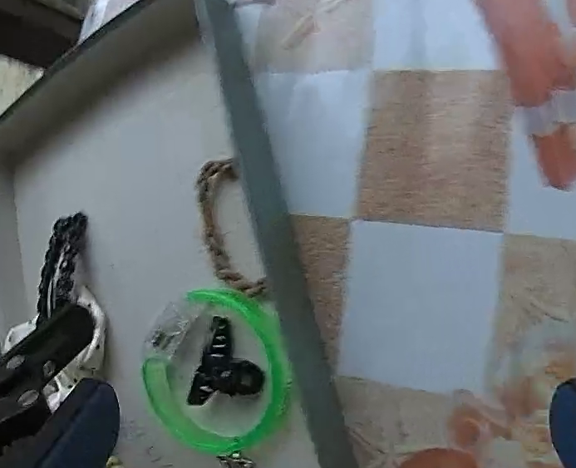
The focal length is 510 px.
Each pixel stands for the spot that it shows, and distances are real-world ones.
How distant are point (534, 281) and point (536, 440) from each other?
0.207 ft

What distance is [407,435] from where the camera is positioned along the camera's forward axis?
194mm

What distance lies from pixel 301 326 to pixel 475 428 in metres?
0.082

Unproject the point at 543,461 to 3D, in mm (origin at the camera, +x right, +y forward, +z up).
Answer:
(98, 166, -89)

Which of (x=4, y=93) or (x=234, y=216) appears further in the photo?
(x=4, y=93)

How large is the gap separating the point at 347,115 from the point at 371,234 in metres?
0.054

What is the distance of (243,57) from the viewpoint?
0.241m

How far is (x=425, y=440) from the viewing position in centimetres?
19.1

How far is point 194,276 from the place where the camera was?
24.4cm

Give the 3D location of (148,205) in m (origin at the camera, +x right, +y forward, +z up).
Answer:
(-0.074, 0.262, 0.015)

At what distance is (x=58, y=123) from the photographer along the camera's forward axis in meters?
0.305

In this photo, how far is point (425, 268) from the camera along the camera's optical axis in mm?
197

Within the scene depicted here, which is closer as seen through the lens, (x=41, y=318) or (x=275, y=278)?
(x=275, y=278)

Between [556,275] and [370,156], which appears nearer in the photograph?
[556,275]

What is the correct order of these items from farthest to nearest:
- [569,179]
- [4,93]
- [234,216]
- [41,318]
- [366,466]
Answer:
[4,93] > [41,318] > [234,216] > [366,466] > [569,179]

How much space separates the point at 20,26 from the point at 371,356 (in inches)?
27.72

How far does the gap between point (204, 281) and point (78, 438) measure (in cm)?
15.3

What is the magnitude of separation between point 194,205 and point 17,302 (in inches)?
6.33

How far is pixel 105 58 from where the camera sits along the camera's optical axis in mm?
269

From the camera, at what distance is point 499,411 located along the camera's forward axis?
0.177 m

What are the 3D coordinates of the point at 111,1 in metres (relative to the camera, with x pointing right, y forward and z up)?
(-0.120, 0.302, 0.154)

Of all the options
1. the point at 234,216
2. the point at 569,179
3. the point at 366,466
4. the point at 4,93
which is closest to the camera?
the point at 569,179

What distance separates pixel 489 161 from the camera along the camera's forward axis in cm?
18.7
